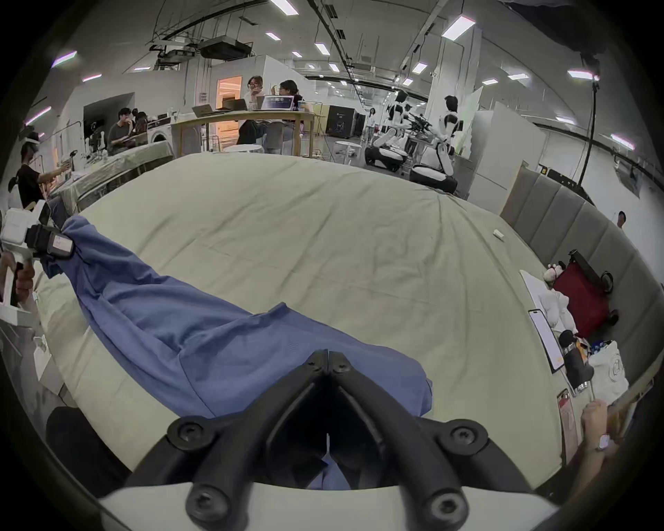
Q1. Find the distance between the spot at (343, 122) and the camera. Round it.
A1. about 241 inches

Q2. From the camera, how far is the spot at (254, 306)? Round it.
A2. about 9 inches

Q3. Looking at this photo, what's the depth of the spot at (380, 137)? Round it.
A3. about 118 inches

